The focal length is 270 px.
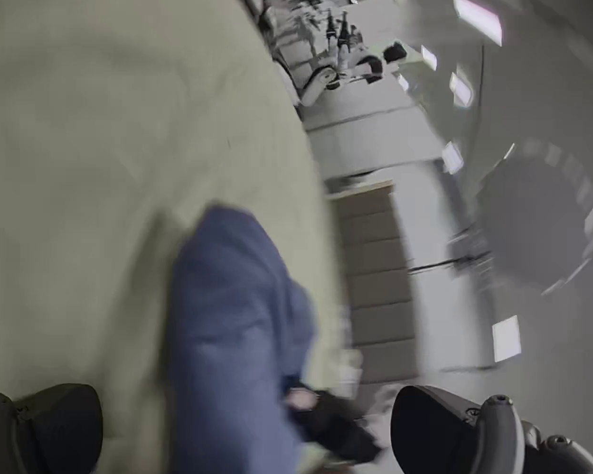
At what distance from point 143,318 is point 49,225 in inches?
2.39

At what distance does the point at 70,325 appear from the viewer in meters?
0.07

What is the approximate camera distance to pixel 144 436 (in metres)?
0.09

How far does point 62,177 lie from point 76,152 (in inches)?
0.61

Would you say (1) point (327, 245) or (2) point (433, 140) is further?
(2) point (433, 140)

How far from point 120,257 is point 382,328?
1140 mm

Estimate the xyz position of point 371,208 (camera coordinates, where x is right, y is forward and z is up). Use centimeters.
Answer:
(40.0, 141.7, 15.4)

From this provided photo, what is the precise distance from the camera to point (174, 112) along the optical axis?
0.562ft

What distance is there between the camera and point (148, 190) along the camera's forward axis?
0.427 feet

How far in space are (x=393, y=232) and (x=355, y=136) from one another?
2.41 meters

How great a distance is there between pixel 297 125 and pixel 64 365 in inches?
38.29

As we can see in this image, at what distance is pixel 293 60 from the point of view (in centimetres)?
462.6

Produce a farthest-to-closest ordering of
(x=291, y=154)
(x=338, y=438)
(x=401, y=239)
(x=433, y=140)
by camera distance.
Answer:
(x=433, y=140), (x=401, y=239), (x=291, y=154), (x=338, y=438)

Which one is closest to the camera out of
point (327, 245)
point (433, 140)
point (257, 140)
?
point (257, 140)

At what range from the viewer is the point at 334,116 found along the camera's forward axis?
3.67m

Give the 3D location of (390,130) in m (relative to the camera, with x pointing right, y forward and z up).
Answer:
(1.232, 3.223, 1.367)

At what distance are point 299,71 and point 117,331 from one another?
5374mm

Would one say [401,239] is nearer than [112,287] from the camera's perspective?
No

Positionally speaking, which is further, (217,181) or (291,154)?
(291,154)

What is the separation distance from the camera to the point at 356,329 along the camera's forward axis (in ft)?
3.63

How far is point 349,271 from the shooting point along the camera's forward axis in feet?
4.13

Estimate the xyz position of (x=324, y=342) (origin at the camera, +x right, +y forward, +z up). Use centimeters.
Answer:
(7.1, 60.4, -24.7)

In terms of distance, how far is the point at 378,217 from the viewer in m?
1.37
